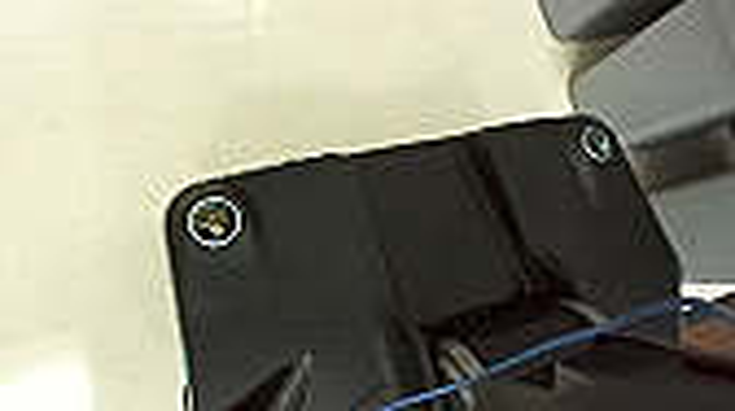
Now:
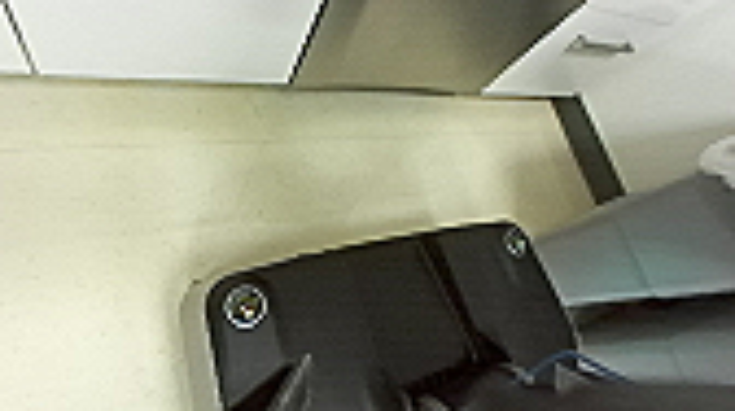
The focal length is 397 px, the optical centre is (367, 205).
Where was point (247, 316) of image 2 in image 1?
[215, 233]
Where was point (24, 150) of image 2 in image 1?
[2, 54]
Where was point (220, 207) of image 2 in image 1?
[226, 114]
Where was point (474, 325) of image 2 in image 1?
[531, 250]
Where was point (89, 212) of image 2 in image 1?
[79, 122]
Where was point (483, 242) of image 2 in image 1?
[550, 141]
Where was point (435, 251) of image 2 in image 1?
[480, 154]
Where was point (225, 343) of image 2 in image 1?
[188, 266]
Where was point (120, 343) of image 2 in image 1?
[123, 264]
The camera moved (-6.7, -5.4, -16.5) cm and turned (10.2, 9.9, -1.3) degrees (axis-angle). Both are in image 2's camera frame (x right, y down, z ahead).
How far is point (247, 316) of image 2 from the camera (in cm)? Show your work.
Same point in image 1: (215, 233)
Lens distortion: small
Corrected for the turn = (215, 233) rotated by (-10.2, -9.9, 1.3) degrees = (122, 307)
Shift in x = 122 - 247 = -125 px
Pixels from centre = 122 - 367 = -245 px
Depth = (focal length * move right - pixels from centre * move ahead) / shift = (397 * (-6.7) - (-245) * (-16.5)) / (-125) = (-2659.9 - 4042.5) / (-125) = -6702.4 / (-125) = 53.6 cm
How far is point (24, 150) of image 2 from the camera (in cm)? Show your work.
Same point in image 1: (2, 54)
Lens distortion: small
Corrected for the turn = (2, 54) rotated by (-10.2, -9.9, 1.3) degrees = (-117, 99)
Shift in x = -117 - 24 = -141 px
Pixels from centre = -117 - 367 = -484 px
Depth = (focal length * move right - pixels from centre * move ahead) / shift = (397 * (-6.7) - (-484) * (-16.5)) / (-141) = (-2659.9 - 7986) / (-141) = -10645.9 / (-141) = 75.5 cm
